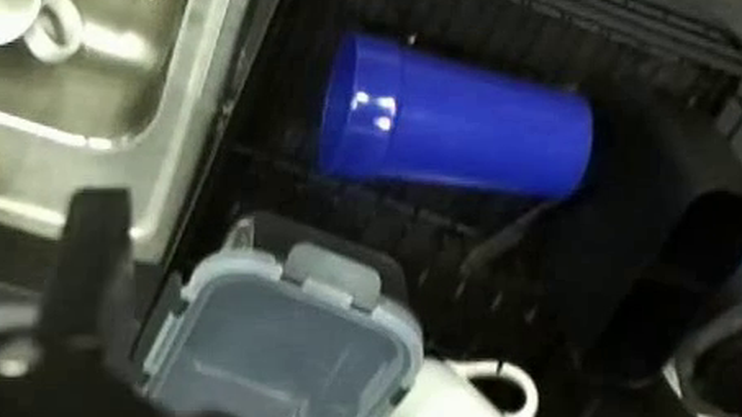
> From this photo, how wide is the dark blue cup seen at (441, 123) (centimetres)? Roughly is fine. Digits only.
8
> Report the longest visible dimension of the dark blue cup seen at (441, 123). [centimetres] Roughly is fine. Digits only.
18
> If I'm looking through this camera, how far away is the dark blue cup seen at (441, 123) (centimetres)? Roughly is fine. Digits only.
74
